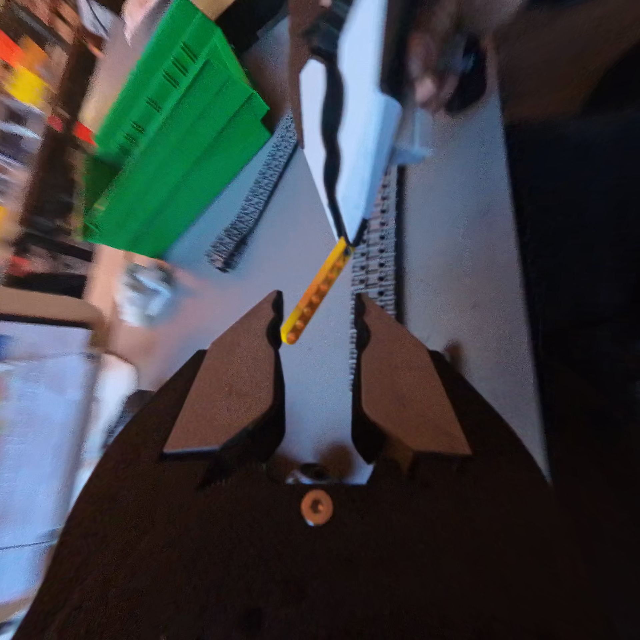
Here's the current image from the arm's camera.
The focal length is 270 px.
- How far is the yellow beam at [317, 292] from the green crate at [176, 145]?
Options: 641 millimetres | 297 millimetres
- 297 millimetres
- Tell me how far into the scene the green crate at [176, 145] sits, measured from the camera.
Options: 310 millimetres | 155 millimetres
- 310 millimetres
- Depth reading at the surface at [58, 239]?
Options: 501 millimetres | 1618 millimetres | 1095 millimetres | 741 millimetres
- 1618 millimetres
